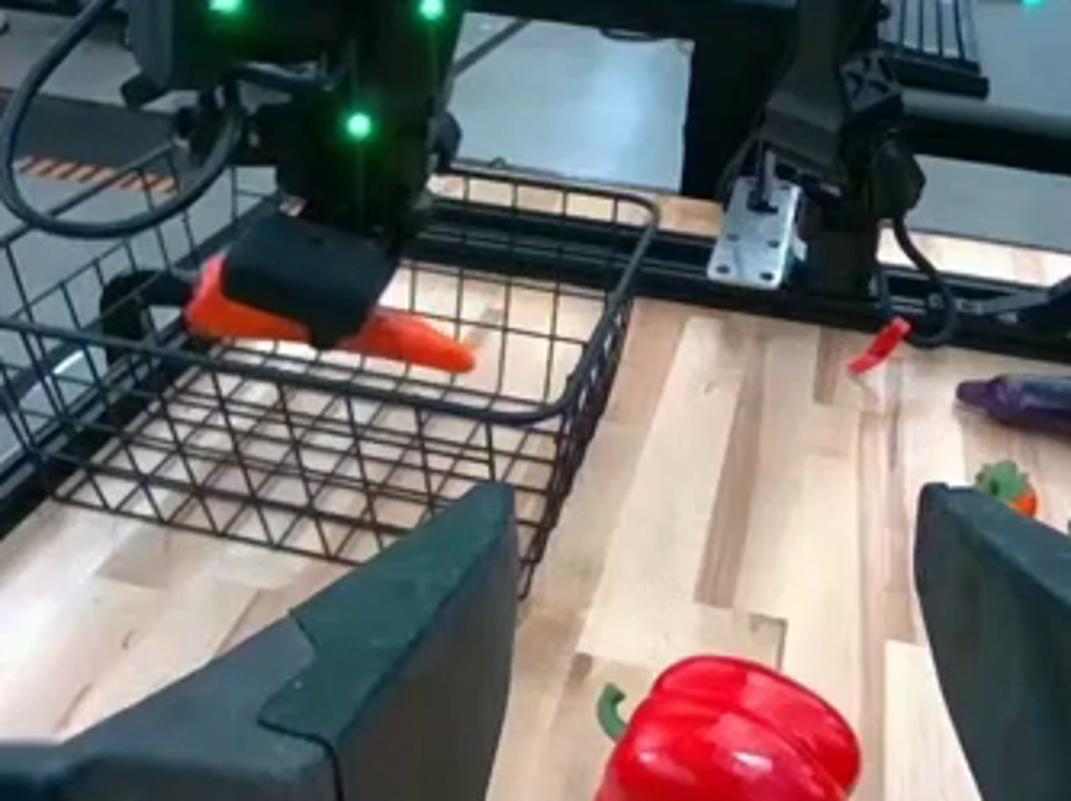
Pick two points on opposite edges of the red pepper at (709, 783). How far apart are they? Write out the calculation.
Real span ≈ 7.8 cm
Edge pixels: (604, 777), (848, 792)
Apparent span = √((848 − 604)² + (792 − 777)²) = 244 px
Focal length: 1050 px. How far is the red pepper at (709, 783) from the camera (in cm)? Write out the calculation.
Distance from the camera = focal length × real span / apparent span = 1050 × 7.8 / 244 = 33.6 cm
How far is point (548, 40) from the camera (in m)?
4.234
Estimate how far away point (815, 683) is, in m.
0.442
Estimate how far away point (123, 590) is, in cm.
46.1
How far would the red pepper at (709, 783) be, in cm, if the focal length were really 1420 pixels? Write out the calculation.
Distance from the camera = focal length × real span / apparent span = 1420 × 7.8 / 244 = 45.4 cm
